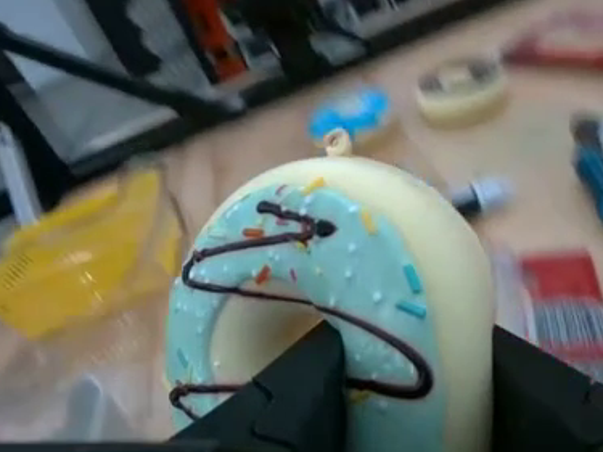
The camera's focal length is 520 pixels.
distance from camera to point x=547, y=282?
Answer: 10.1 in from the camera.
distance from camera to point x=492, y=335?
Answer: 3.5 in from the camera.
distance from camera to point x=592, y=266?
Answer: 10.3 in from the camera.
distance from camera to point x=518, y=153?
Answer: 15.0 in from the camera.
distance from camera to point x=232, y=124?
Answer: 26.9 in from the camera.
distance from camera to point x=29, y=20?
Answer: 181.0 in from the camera.
